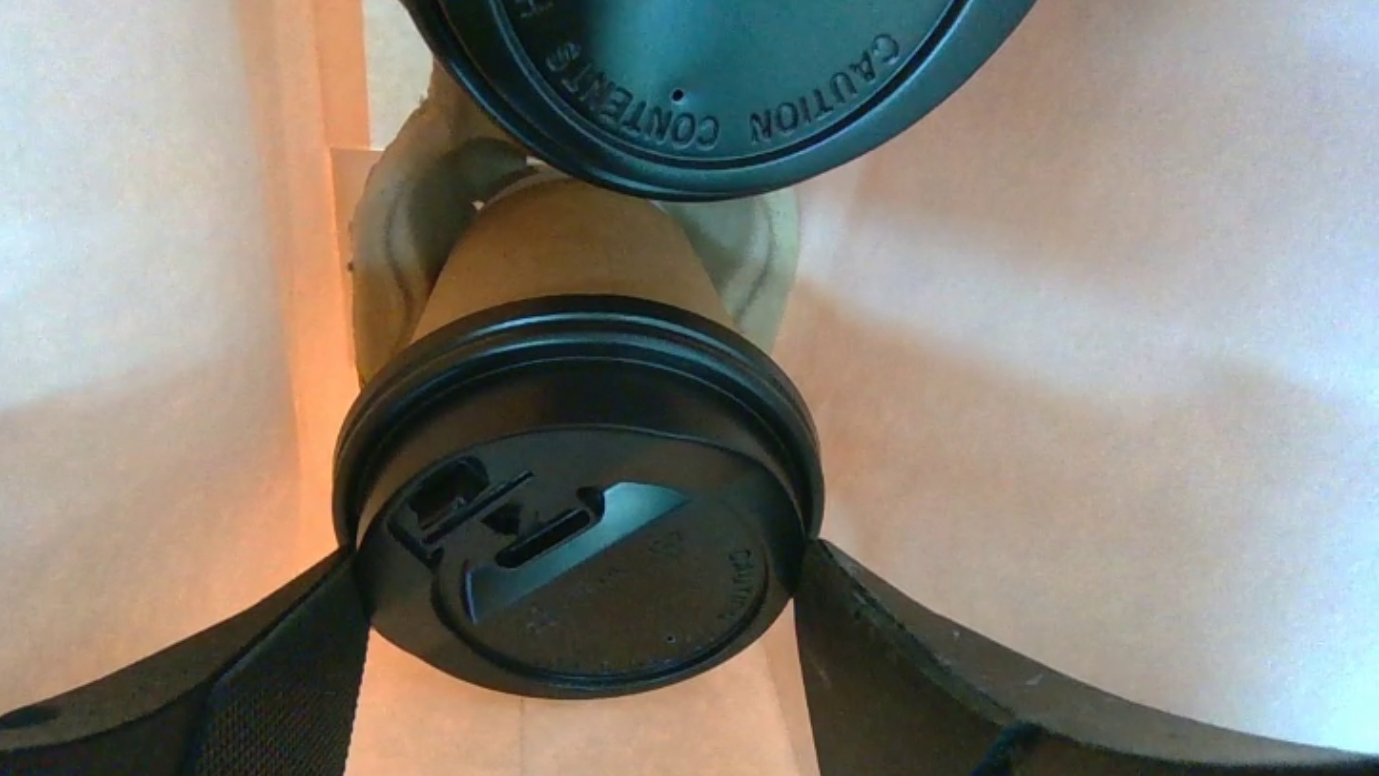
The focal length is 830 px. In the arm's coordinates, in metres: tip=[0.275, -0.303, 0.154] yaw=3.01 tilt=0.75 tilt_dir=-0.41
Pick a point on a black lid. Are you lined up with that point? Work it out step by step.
Black lid: pixel (578, 485)
Where the gripper would land, going straight down: (583, 562)
Offset right in the picture ≈ 0.008 m
Offset up in the picture ≈ 0.029 m
Picture right, in the arm's axes = (cos(yaw), sin(yaw)) = (cos(3.01), sin(3.01)) = (-0.991, 0.131)
Picture up, in the arm's axes = (-sin(yaw), cos(yaw)) = (-0.131, -0.991)
Move = offset right · picture right + offset up · picture up = 0.008 · (-0.991, 0.131) + 0.029 · (-0.131, -0.991) = (-0.012, -0.028) m
New position = tip + move = (0.275, -0.303) + (-0.012, -0.028) = (0.263, -0.331) m
Length of the move = √((-0.012)² + (-0.028)²) = 0.030 m
Lined up (within 0.02 m)? 0.030 ≥ 0.02, so no
